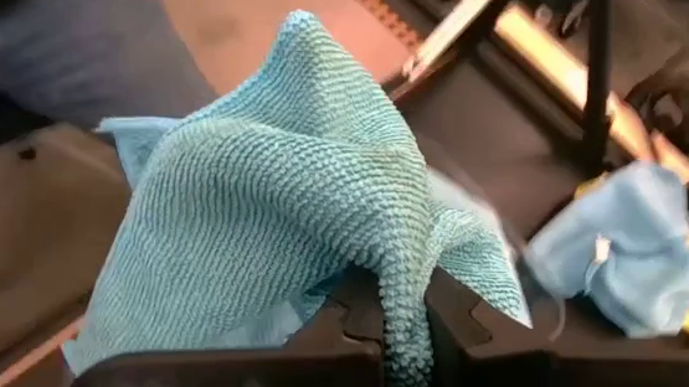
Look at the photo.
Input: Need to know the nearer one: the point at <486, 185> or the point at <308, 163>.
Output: The point at <308, 163> sits closer.
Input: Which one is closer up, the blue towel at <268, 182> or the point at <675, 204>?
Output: the blue towel at <268, 182>
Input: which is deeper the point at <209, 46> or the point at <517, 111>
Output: The point at <209, 46> sits farther back.
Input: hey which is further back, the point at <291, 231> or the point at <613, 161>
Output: the point at <613, 161>
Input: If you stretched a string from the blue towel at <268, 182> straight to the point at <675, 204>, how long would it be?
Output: Somewhere around 50.4 cm.
